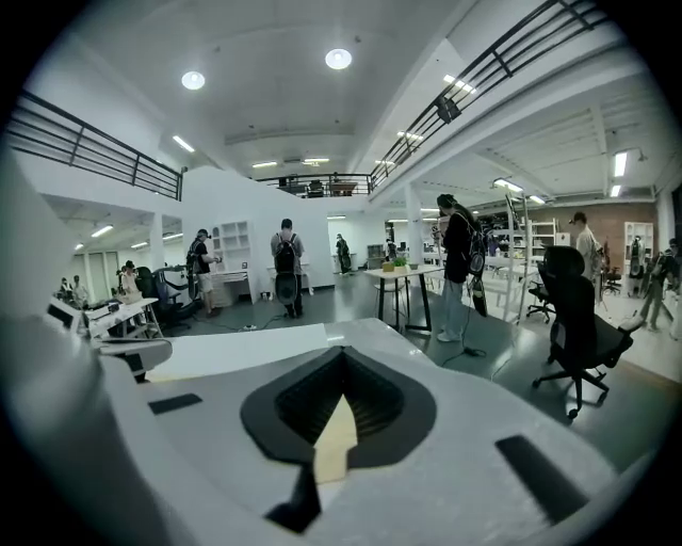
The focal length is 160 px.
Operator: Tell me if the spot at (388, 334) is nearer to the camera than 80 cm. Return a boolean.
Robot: True
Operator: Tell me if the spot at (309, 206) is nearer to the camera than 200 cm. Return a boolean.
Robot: False
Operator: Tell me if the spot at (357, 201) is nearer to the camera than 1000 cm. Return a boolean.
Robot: True
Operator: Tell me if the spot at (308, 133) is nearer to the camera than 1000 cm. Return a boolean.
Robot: True
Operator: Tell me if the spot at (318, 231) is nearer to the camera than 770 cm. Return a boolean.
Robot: True
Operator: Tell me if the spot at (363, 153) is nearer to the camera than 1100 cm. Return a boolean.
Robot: True
